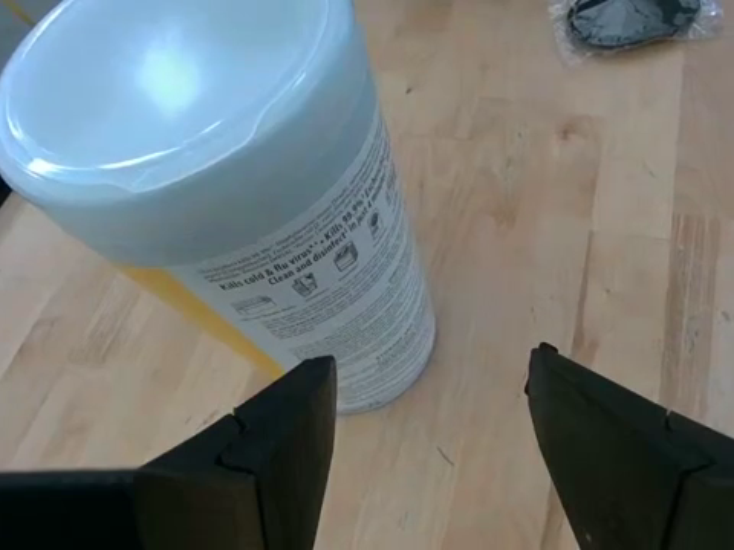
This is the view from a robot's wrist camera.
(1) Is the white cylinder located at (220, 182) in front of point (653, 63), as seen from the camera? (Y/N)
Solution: Y
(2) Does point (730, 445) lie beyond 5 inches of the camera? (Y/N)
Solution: N
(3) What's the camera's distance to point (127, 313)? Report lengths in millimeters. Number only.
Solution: 360
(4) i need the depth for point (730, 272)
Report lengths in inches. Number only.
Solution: 10.9
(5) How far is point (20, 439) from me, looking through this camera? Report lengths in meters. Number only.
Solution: 0.331
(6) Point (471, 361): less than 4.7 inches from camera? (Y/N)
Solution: N
